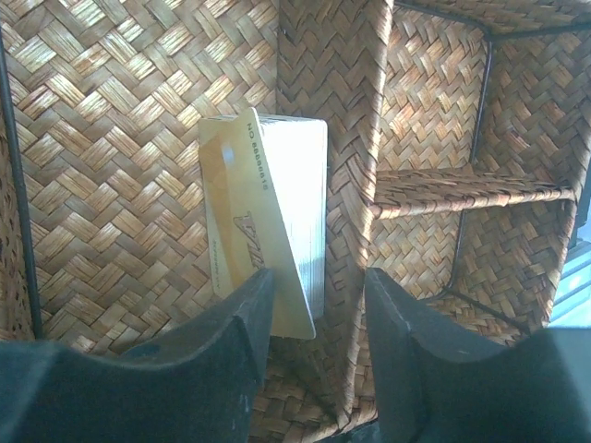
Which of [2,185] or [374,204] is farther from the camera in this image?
[374,204]

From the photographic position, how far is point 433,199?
0.168 metres

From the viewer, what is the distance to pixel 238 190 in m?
0.156

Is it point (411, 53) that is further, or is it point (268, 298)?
point (411, 53)

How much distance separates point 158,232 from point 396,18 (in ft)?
0.544

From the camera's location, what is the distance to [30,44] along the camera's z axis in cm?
14.5

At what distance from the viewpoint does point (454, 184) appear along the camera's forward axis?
204 millimetres

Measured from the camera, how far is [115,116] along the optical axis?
0.533 feet

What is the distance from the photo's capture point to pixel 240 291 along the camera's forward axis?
11.9 centimetres

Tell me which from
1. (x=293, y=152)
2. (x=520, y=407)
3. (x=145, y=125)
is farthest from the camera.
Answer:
(x=145, y=125)

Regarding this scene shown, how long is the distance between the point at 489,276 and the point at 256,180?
0.195 meters

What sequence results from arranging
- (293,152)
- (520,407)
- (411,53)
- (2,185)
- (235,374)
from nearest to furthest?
(520,407)
(235,374)
(2,185)
(293,152)
(411,53)

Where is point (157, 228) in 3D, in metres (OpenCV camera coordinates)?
(-0.061, 0.003, 0.183)

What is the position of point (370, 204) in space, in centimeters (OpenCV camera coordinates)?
(2.7, -0.6, 13.9)

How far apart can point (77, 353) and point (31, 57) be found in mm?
146

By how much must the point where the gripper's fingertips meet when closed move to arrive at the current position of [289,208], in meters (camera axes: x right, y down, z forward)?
(-0.005, -0.024, 0.000)

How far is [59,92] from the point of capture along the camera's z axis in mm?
152

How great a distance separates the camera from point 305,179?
0.150 m

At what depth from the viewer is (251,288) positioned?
0.121 metres

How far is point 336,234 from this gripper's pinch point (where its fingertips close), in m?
0.020

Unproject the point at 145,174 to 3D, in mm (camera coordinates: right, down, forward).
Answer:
(-63, -20, 174)

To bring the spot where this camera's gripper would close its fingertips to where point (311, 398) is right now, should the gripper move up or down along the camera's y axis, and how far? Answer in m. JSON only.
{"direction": "down", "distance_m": 0.063}

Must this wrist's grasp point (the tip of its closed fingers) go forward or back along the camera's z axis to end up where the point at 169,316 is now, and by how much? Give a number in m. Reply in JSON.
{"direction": "forward", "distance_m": 0.049}

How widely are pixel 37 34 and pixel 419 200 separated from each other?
0.153 metres

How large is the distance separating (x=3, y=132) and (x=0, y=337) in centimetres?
7.4

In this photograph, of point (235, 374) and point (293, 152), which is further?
point (293, 152)

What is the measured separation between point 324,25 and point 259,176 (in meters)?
0.065
